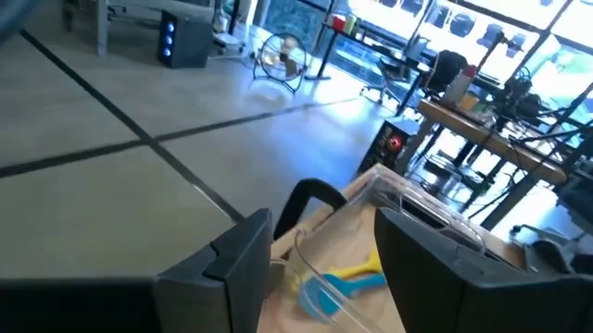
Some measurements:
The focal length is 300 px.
Judge whether the point at x=373, y=65 lies more than 7 ft away from the camera.
yes

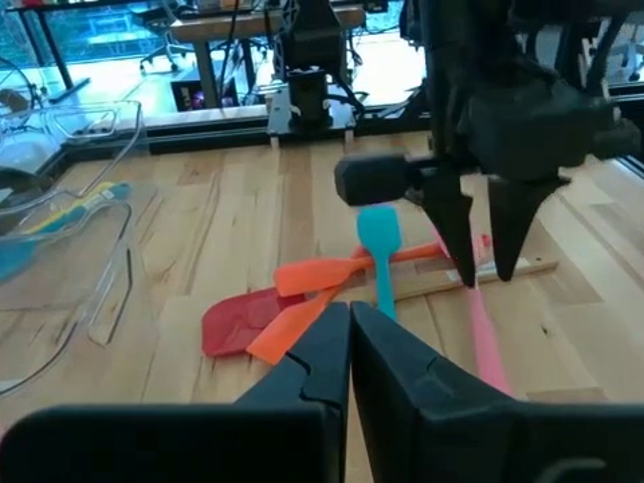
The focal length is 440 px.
Judge whether the point at x=161, y=305 lies more than 2.3 ft away from the camera.
no

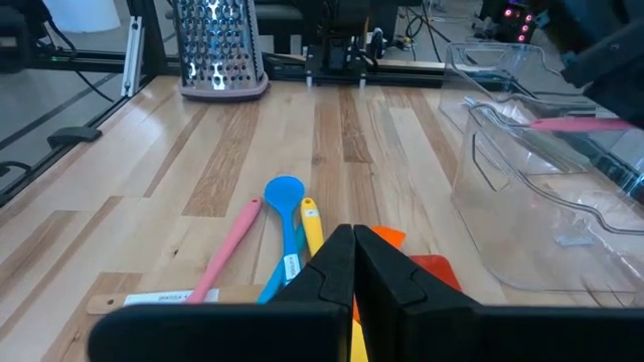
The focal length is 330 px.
Judge whether the point at x=181, y=196 lies more than 0.8 ft away from the camera.
yes

